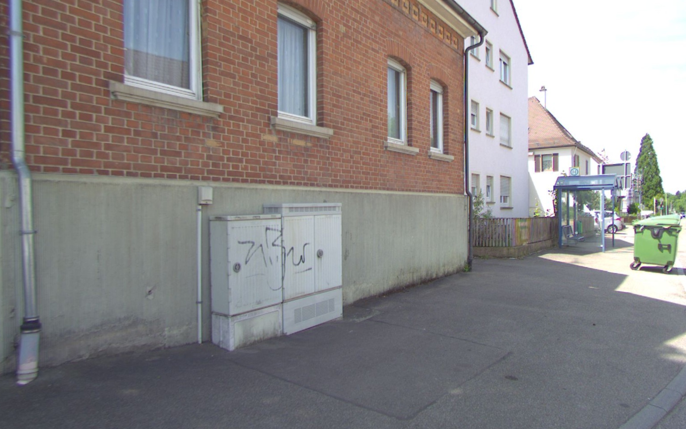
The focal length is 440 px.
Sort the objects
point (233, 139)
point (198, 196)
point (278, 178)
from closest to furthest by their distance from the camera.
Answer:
point (198, 196) < point (233, 139) < point (278, 178)

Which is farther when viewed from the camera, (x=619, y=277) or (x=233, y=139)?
(x=619, y=277)

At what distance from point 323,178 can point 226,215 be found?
2.03 m

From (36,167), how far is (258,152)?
2343mm

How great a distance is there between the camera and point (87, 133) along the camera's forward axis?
379 cm

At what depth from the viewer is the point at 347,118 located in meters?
6.76

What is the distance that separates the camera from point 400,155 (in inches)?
319

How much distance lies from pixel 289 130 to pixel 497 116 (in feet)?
48.5

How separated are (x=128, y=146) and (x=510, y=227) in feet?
39.4

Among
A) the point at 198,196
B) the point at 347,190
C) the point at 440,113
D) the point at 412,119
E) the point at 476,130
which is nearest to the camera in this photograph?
the point at 198,196

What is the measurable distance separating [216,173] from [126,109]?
1121 mm

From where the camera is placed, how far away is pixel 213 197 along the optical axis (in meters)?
4.72

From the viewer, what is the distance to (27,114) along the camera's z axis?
3.45 m

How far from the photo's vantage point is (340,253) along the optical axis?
6534mm

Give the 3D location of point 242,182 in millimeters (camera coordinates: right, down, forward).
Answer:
(-1154, -356, 5095)

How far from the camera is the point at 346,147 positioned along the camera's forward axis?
22.3ft

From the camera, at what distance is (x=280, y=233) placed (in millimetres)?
5086

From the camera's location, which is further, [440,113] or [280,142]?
[440,113]

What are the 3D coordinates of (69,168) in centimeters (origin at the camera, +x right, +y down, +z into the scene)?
(-226, -37, 369)

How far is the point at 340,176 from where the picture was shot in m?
6.63

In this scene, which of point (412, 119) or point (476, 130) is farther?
point (476, 130)

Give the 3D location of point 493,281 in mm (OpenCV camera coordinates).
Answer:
(3022, 1299, 8933)

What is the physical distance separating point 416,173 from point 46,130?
6274 mm
